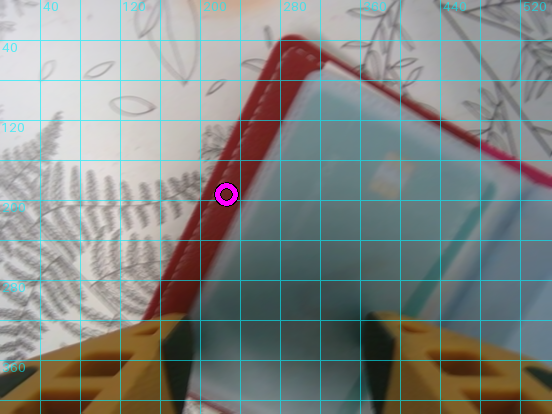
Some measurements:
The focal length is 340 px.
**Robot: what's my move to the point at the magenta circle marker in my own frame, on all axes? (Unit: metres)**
left 0.015 meters, then up 0.032 meters, then forward 0.020 meters

